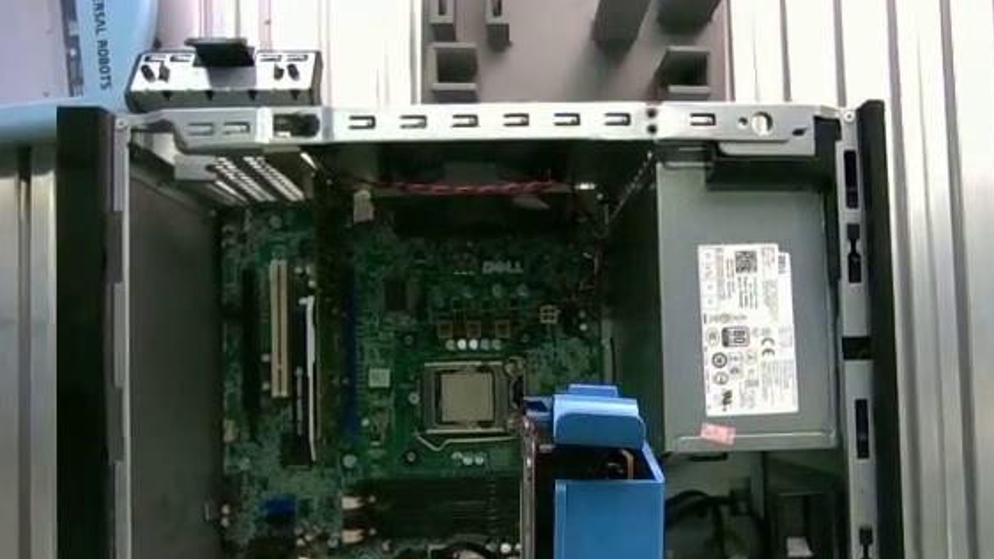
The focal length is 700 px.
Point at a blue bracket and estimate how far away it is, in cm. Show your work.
Location: (605, 519)
Endpoints: (554, 504), (662, 502)
Span in pixels = √((662 - 554)² + (504 - 502)²) = 108 px
Actual span ≈ 1.9 cm
Depth = focal length × actual span / span in pixels = 700 × 1.9 / 108 = 12.3 cm
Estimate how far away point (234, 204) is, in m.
0.443
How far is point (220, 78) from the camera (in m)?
0.337
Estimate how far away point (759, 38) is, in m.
0.486
